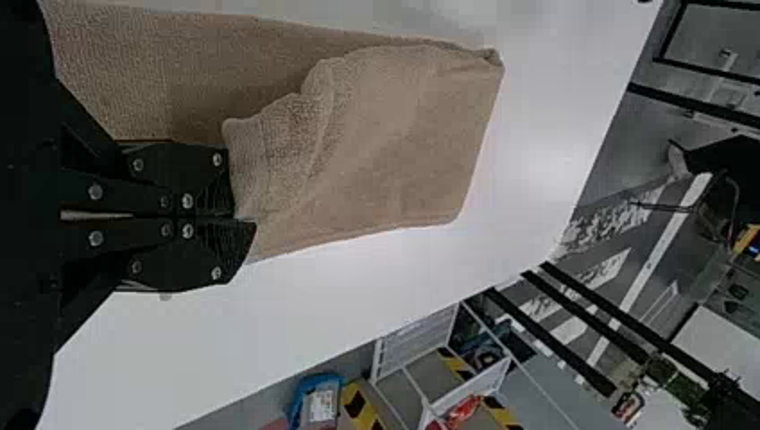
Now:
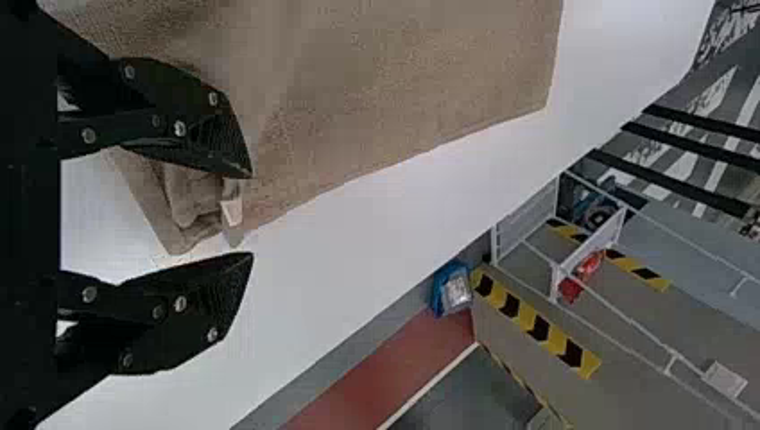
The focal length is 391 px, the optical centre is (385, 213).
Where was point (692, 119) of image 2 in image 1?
[582, 289]
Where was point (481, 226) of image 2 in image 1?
[247, 384]
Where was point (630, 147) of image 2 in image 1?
[527, 297]
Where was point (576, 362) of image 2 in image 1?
out of view
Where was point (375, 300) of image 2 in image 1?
out of view
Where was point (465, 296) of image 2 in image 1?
[328, 413]
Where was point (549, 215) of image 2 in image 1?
[440, 343]
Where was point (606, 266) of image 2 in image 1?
[481, 414]
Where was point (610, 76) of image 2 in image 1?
[455, 243]
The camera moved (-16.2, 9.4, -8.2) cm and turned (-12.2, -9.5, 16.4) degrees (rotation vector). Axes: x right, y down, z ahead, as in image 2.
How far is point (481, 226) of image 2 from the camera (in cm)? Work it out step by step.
Match in image 1: (247, 384)
Lens distortion: small
Without the rotation = (247, 384) rotated by (12.2, 9.5, -16.4) degrees = (359, 308)
Parallax in x = 359 - 481 = -122 px
Pixels from centre = 359 - 385 = -26 px
Depth = (focal length * move right - pixels from centre * move ahead) / parallax = (391 * (-16.2) - (-26) * (-8.2)) / (-122) = (-6334.2 - 213.2) / (-122) = -6547.4 / (-122) = 53.7 cm
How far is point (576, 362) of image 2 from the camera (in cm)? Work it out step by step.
Match in image 1: out of view, so can't triangulate
Estimated depth ≈ 186.1 cm
